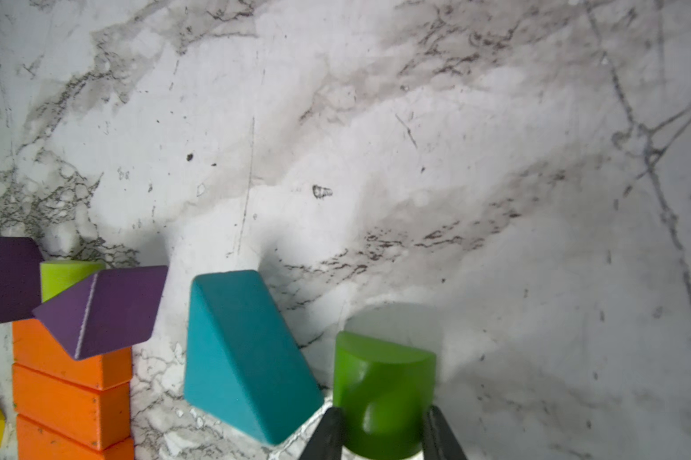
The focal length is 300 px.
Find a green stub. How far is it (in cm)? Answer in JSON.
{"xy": [384, 372], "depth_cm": 8.7}
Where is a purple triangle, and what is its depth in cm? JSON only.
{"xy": [99, 317], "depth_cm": 12.9}
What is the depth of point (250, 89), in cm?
12.4
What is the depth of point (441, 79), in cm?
9.6
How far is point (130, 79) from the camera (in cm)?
15.1
